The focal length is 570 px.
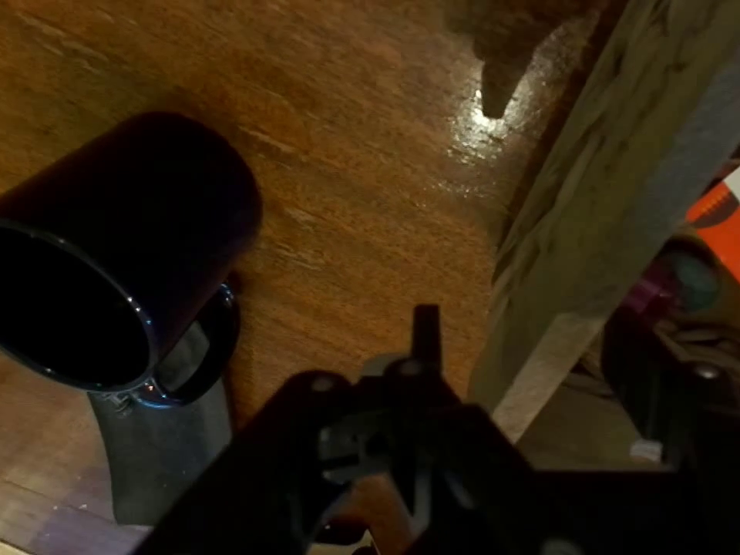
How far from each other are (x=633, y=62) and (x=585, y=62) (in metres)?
0.059

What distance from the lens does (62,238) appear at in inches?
7.59

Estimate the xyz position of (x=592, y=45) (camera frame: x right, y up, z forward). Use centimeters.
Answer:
(8.0, 8.4, 19.8)

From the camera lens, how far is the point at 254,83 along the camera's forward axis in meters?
0.244

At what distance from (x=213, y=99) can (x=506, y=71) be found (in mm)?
126

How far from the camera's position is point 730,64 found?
9.0 cm

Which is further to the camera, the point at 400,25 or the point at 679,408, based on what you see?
the point at 400,25

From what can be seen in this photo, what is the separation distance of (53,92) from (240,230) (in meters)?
0.107

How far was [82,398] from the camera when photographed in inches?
17.01

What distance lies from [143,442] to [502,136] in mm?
324

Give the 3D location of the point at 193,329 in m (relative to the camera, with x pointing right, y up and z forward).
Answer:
(-0.094, -0.028, 0.312)

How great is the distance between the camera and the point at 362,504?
427 mm

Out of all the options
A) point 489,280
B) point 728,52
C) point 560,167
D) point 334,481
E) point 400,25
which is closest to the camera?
point 728,52

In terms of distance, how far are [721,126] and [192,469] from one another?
16.01 inches

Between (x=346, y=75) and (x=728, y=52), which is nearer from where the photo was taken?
(x=728, y=52)

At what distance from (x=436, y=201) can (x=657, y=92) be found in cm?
14.0

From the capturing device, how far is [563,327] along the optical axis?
130 mm

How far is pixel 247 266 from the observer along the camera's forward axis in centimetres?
30.8

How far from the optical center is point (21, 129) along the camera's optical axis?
293 millimetres

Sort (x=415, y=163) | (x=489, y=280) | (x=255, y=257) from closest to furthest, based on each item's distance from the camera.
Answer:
1. (x=415, y=163)
2. (x=489, y=280)
3. (x=255, y=257)

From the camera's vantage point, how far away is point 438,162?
24.2 cm

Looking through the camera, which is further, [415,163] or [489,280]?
[489,280]

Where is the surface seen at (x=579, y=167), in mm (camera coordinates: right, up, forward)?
(61, 32, 161)
